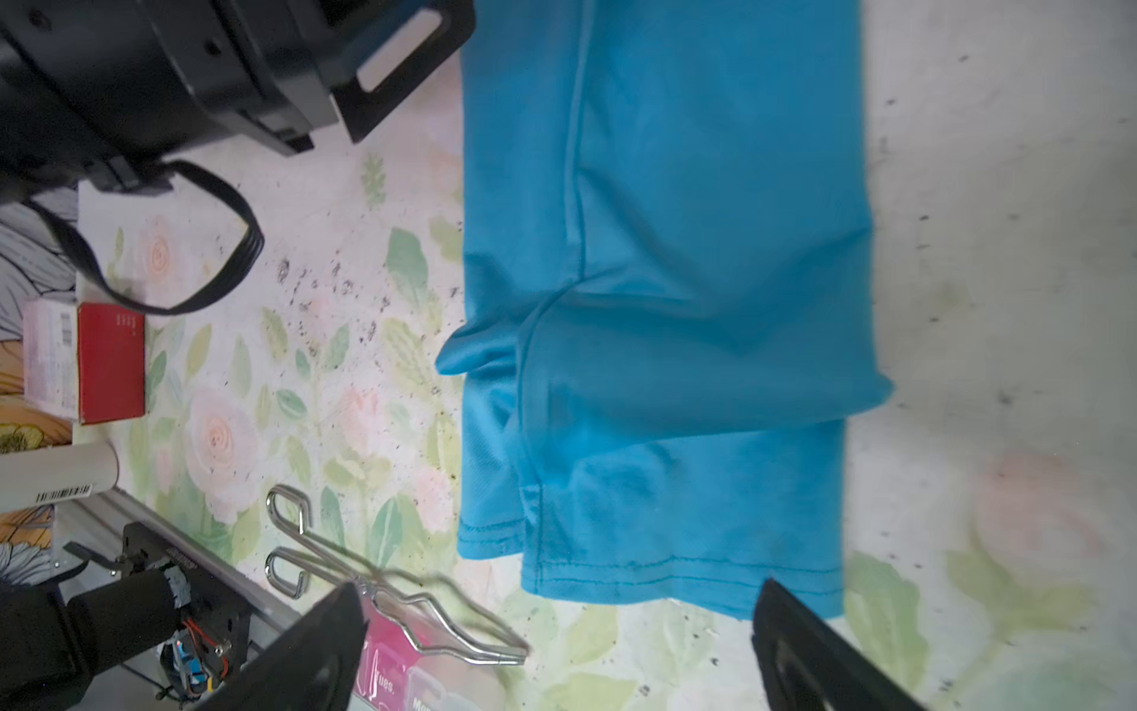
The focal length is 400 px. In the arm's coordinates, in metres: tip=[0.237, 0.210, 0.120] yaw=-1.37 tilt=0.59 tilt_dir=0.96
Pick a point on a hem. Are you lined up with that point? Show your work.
Hem: at (676, 566)
Going straight down, the gripper lands at: (647, 483)
Error right in the image ≈ 0.013 m
Error up in the image ≈ -0.036 m
Image right, in the arm's axes = (cos(yaw), sin(yaw)) = (cos(-1.37), sin(-1.37)) = (0.199, -0.980)
Image up, in the arm's axes = (-sin(yaw), cos(yaw)) = (0.980, 0.199)
Move = error right × image right + error up × image up = 0.013 × (0.199, -0.980) + (-0.036) × (0.980, 0.199) = (-0.033, -0.020) m
Goal = tip + move = (0.237, 0.210) + (-0.033, -0.020) = (0.204, 0.190) m
Length of the move = √((-0.033)² + (-0.020)²) = 0.039 m
Lined up (within 0.02 m)? 0.039 ≥ 0.02, so no
